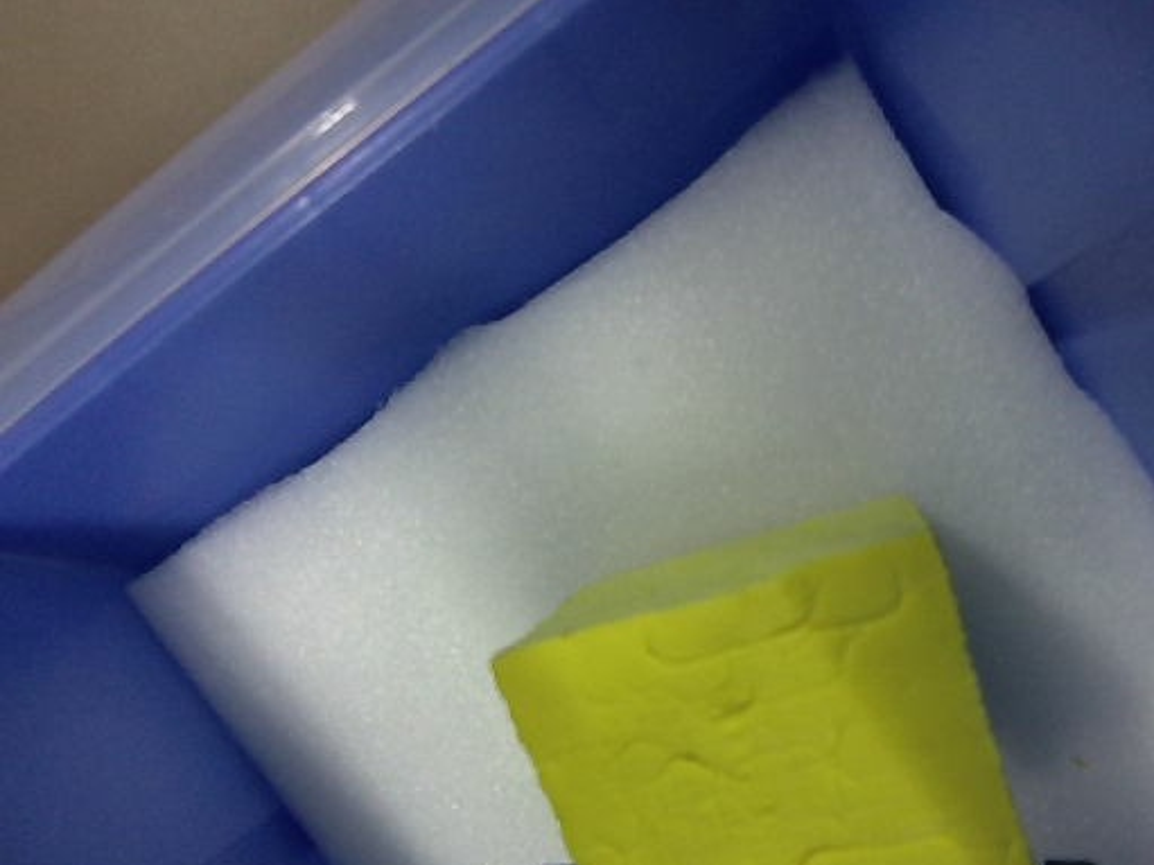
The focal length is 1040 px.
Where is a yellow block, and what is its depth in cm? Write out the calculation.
Pixel: (750, 719)
Edges: (567, 843), (985, 718)
Size in pixels = √((985 − 567)² + (843 − 718)²) = 436 px
Real size ≈ 5.7 cm
Distance = focal length × real size ÷ size in pixels = 1040 × 5.7 ÷ 436 = 13.6 cm
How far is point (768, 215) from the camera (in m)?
0.185
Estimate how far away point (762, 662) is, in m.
0.133
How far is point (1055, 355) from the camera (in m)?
0.183
